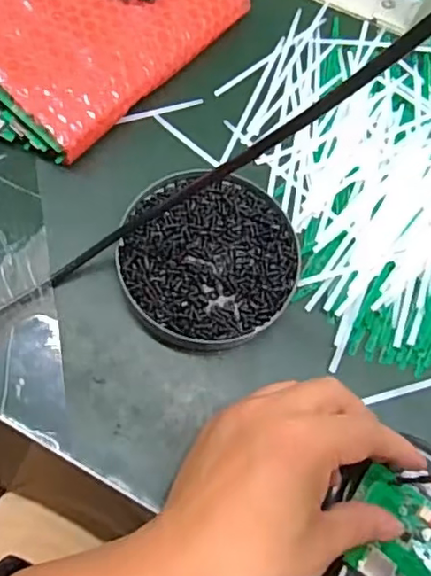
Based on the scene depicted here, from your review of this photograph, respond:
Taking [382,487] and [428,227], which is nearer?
[382,487]

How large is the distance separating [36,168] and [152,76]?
0.10 m

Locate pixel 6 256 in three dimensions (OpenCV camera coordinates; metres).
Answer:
(-0.134, -0.020, 0.374)

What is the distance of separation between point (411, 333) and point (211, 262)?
0.431 feet

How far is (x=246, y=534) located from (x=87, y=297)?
0.17 m

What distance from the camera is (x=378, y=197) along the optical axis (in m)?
0.41

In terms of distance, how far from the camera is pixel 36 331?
36.2 centimetres

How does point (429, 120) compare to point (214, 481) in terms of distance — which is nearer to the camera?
point (214, 481)

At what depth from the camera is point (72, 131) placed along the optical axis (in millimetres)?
378

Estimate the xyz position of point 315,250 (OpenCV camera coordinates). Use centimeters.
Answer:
(6.5, -2.6, 39.7)

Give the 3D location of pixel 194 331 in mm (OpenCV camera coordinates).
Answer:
(-13, 25, 359)

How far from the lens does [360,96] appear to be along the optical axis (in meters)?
0.44

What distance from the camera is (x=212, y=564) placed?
0.896 feet

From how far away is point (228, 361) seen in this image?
1.228 feet

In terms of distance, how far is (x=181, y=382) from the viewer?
1.203ft

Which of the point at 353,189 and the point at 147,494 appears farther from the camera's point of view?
the point at 353,189

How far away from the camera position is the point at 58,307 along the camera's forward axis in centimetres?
36.7

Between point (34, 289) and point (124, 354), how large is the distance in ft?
0.23

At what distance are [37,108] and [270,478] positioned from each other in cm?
26.1

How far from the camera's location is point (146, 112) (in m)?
0.42

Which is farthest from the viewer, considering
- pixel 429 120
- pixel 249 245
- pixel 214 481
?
pixel 429 120

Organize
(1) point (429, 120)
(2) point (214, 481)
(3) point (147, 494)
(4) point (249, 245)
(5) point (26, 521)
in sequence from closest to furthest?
(2) point (214, 481) < (3) point (147, 494) < (4) point (249, 245) < (1) point (429, 120) < (5) point (26, 521)

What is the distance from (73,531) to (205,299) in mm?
249
